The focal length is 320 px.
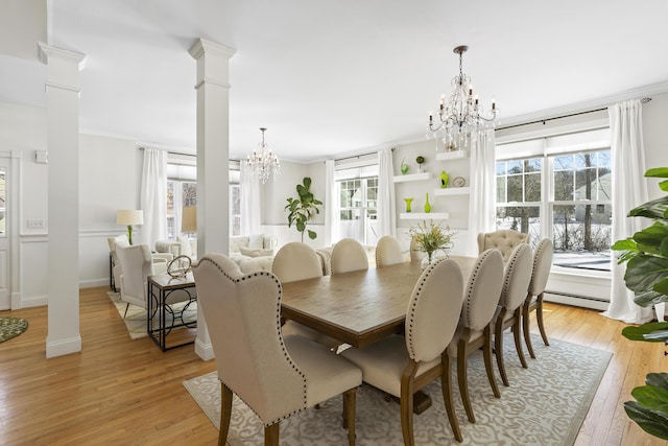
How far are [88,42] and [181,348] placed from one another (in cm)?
272

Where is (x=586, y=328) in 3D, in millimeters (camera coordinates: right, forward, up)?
(2727, 3488, -1140)

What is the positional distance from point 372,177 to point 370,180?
10 cm

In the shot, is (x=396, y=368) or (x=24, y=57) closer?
(x=396, y=368)

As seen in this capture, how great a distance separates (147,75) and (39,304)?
3.40 m

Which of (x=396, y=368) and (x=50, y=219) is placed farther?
(x=50, y=219)

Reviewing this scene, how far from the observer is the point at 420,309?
4.86 feet

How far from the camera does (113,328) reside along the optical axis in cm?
343

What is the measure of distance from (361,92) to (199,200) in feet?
7.33

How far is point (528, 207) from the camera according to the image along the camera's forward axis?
15.4ft

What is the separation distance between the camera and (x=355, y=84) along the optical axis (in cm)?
353

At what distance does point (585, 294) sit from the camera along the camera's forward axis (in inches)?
166

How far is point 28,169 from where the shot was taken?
425 centimetres

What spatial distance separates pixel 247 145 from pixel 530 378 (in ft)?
19.0

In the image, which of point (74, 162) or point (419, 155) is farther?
point (419, 155)

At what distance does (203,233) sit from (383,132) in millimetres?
3852

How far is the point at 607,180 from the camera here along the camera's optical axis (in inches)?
162

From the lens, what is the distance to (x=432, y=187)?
5.70 m

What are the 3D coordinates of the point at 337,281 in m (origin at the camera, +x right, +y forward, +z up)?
(0.03, 2.38, -0.43)

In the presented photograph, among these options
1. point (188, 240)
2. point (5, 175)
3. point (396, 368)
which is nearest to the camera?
point (396, 368)

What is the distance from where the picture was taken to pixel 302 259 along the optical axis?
246 cm

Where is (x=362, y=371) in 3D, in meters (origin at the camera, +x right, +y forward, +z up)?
(0.15, 1.67, -0.77)

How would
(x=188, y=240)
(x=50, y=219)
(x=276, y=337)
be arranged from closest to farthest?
(x=276, y=337) → (x=50, y=219) → (x=188, y=240)
